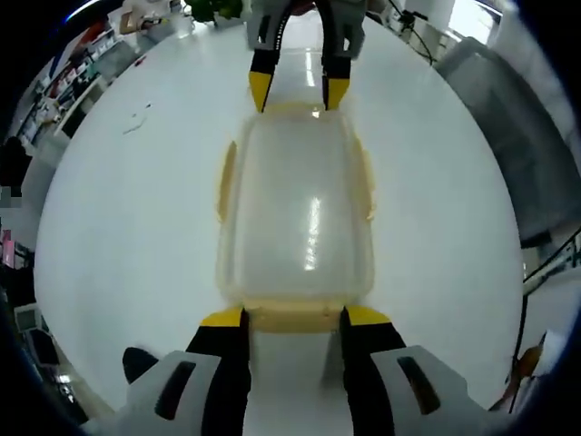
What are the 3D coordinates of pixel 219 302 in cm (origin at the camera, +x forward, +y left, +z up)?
(12.5, 5.6, -6.1)

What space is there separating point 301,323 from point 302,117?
186mm

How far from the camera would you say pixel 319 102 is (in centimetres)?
19.1

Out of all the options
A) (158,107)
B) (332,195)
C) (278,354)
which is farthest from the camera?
(158,107)

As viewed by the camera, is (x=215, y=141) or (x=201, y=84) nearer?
(x=215, y=141)

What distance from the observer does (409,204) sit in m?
0.147

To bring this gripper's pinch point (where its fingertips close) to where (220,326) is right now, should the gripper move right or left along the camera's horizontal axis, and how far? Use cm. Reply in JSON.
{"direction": "left", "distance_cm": 3.5}

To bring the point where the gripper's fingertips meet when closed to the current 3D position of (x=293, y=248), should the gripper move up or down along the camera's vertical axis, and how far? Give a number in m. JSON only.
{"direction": "up", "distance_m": 0.030}

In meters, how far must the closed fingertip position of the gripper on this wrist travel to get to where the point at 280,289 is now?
0.009

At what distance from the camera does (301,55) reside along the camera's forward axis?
24.3 cm

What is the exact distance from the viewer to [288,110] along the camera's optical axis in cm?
18.5

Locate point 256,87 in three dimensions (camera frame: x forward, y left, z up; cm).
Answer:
(14.4, 3.6, 12.0)

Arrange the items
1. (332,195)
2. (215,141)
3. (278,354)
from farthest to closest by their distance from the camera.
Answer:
(215,141)
(332,195)
(278,354)

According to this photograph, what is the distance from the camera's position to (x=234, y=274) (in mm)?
131

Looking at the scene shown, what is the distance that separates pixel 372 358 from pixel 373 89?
0.938 ft

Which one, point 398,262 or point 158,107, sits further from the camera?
point 158,107

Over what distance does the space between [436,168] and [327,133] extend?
0.124m

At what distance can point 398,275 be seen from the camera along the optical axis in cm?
12.8

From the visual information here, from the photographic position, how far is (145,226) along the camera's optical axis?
0.146 m

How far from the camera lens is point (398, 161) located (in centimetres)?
16.2

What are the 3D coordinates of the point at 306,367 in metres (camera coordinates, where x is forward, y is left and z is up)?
(0.108, -0.008, -0.106)

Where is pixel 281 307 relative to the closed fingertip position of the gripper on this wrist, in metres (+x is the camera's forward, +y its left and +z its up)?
(-0.009, 0.006, -0.006)

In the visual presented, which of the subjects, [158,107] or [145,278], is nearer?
[145,278]

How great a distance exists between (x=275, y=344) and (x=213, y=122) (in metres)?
0.226

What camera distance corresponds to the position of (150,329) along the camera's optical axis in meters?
0.114

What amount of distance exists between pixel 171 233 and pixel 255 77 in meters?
0.157

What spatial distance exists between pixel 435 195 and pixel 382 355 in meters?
0.158
